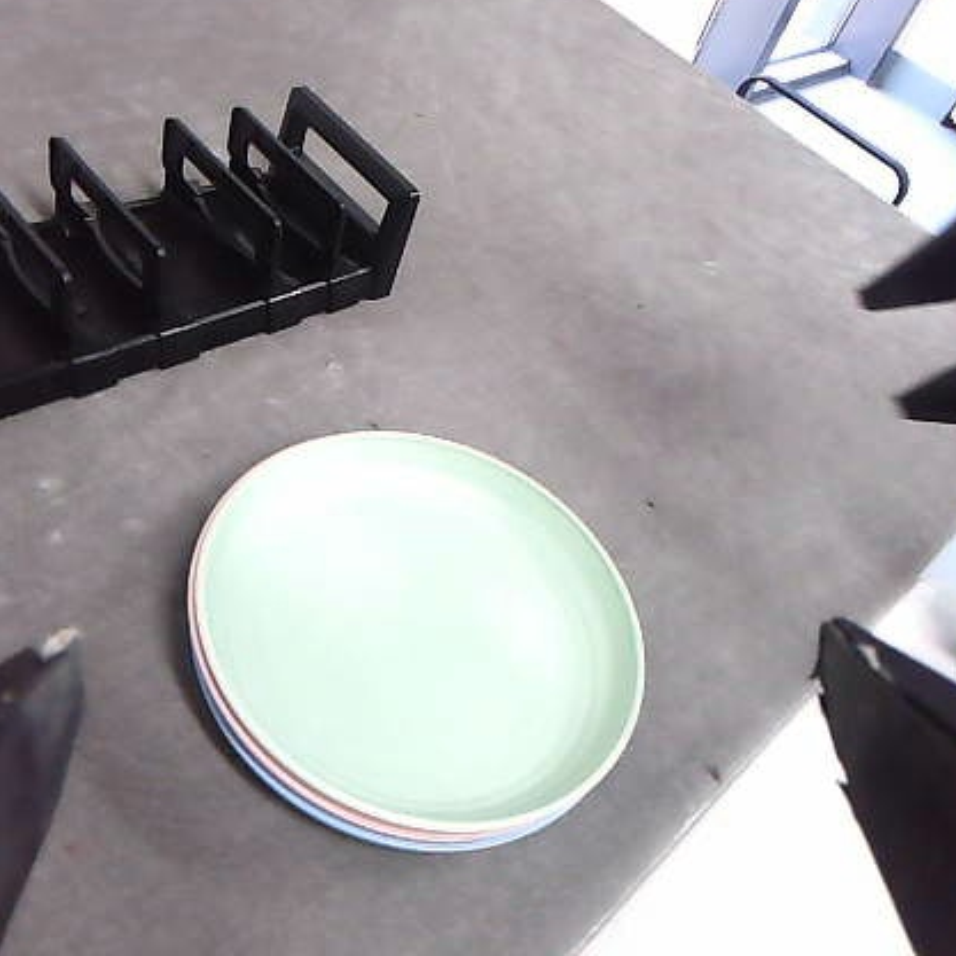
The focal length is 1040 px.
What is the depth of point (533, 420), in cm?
62.4
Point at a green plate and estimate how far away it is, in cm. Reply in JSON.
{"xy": [416, 624], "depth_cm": 49.0}
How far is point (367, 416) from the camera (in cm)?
58.5
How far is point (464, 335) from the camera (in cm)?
66.1
